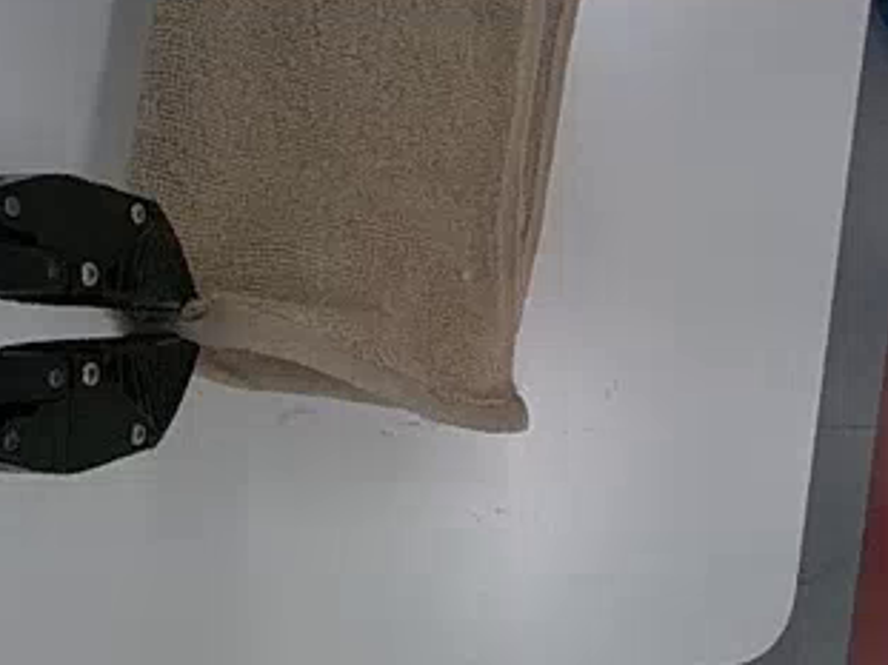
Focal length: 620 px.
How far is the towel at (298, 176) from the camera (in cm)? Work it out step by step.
Physical size ≈ 16.4 cm
Opposite edges: (131, 156), (545, 207)
Size in pixels = √((545 - 131)² + (207 - 156)²) = 417 px
Depth = focal length × physical size / size in pixels = 620 × 16.4 / 417 = 24.4 cm
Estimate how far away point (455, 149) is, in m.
0.246
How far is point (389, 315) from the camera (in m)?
0.238
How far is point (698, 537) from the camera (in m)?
0.338
